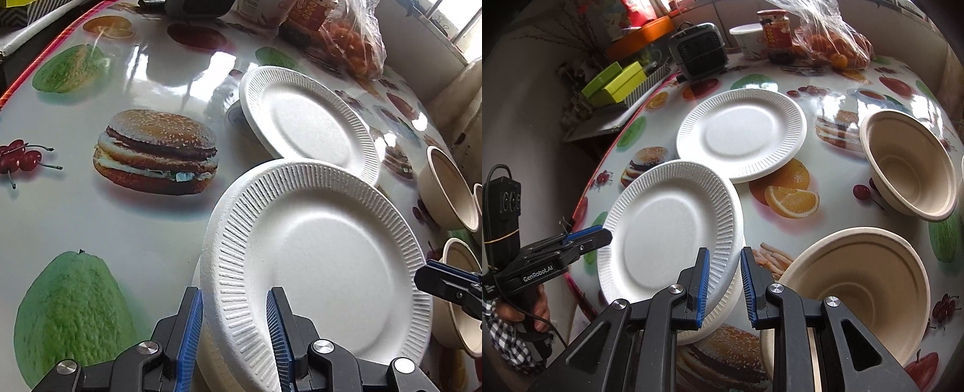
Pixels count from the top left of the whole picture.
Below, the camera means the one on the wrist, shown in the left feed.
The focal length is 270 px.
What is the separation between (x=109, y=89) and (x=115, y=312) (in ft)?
0.620

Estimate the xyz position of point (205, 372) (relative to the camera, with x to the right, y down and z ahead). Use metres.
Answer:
(-0.018, 0.090, 0.119)

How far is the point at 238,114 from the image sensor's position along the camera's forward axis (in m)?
0.253

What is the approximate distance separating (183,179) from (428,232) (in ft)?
0.975

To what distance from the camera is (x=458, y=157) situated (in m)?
0.566

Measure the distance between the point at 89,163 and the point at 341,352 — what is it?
0.185m

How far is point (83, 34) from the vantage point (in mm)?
249

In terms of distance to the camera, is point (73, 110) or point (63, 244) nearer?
point (63, 244)

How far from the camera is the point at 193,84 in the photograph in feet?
0.837

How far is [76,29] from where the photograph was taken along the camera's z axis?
0.253 metres

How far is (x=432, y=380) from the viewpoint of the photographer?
0.172 meters

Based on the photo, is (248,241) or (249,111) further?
(249,111)

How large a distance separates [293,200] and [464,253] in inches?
9.23

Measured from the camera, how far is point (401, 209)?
0.281 meters

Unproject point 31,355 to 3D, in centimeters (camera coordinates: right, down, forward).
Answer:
(-11.4, 8.3, 9.6)

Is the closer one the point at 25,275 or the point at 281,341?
the point at 281,341

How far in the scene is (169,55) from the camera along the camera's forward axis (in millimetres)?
273
